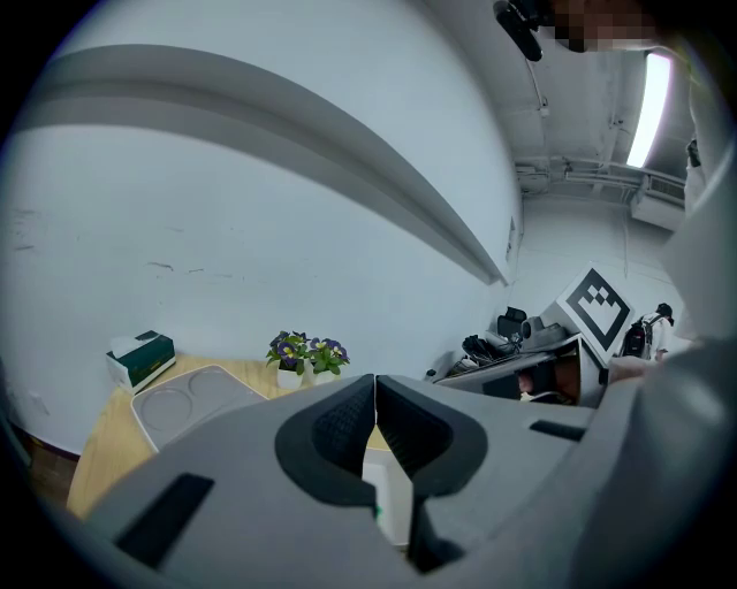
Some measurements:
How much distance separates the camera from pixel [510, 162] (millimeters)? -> approx. 1580 millimeters
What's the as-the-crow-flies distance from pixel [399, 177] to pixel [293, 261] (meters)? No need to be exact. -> approx. 0.51 meters
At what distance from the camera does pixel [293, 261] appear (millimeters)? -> approx. 503 millimeters
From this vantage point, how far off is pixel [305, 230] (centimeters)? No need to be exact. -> approx. 50 centimeters
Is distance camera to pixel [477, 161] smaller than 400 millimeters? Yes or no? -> no
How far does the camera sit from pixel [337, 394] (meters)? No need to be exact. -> approx. 0.08 meters
